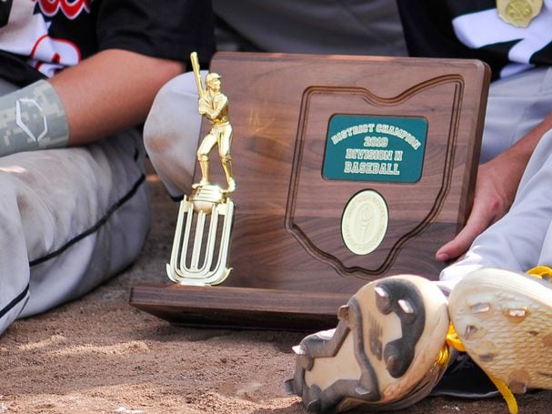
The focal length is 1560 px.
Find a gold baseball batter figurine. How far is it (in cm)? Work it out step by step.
Pixel: (206, 197)
Endpoints: (199, 283), (217, 74)
Span in pixels = √((217 − 199)² + (283 − 74)²) = 210 px
Physical span ≈ 26.4 cm
Distance from the camera = focal length × physical span ÷ span in pixels = 1560 × 26.4 ÷ 210 = 196.1 cm
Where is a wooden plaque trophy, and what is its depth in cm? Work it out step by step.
Pixel: (324, 184)
Endpoints: (157, 315), (482, 64)
Span in pixels = √((482 − 157)² + (315 − 64)²) = 411 px
Physical span ≈ 51.7 cm
Distance from the camera = focal length × physical span ÷ span in pixels = 1560 × 51.7 ÷ 411 = 196.2 cm
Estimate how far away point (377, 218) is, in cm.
194.5
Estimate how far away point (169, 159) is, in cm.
212.4
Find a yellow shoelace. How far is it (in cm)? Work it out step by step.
Pixel: (496, 381)
Endpoints: (446, 338), (517, 409)
Span in pixels = √((517 − 446)² + (409 − 338)²) = 100 px
Physical span ≈ 9.9 cm
Distance from the camera = focal length × physical span ÷ span in pixels = 1560 × 9.9 ÷ 100 = 154.4 cm
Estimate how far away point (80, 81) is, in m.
2.242
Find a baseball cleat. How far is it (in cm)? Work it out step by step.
Pixel: (376, 349)
Endpoints: (304, 398), (446, 302)
Span in pixels = √((446 − 304)² + (398 − 302)²) = 171 px
Physical span ≈ 16.5 cm
Distance from the camera = focal length × physical span ÷ span in pixels = 1560 × 16.5 ÷ 171 = 150.5 cm
